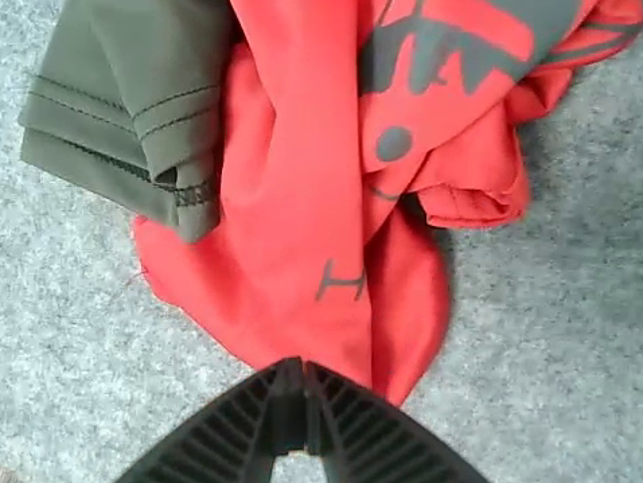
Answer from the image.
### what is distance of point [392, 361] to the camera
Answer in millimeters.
About 208 mm.

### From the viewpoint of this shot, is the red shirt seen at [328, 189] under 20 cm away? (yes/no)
Yes

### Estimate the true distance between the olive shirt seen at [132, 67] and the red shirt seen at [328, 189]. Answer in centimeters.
The distance is about 6.8 cm.

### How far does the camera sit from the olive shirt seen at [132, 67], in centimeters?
It's roughly 17.9 cm from the lens.

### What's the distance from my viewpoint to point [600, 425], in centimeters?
Depth: 21.5 cm.

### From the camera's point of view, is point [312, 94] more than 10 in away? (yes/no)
No

